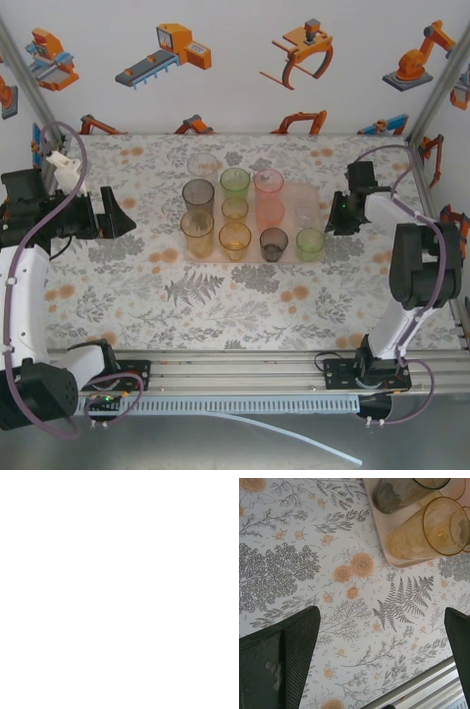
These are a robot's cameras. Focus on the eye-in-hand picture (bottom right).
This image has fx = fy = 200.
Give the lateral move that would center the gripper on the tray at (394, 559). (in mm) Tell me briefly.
26 mm to the right, approximately.
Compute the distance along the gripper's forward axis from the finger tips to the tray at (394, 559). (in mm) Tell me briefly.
216 mm more.
